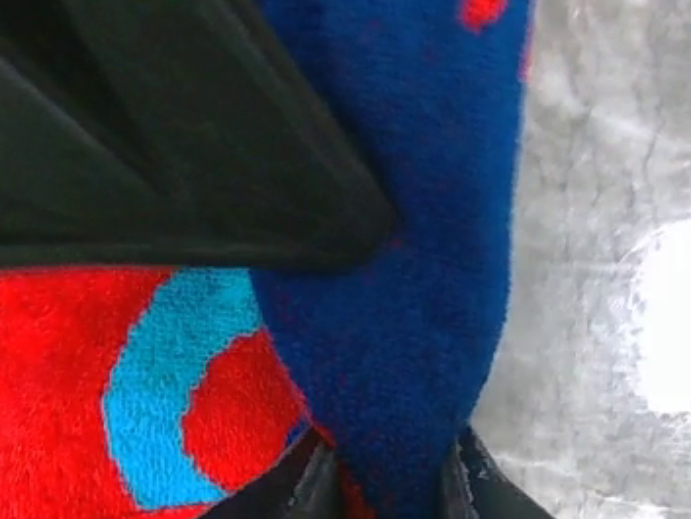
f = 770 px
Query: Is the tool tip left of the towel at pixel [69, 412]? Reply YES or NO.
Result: NO
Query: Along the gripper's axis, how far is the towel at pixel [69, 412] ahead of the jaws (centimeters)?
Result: about 0.8 cm
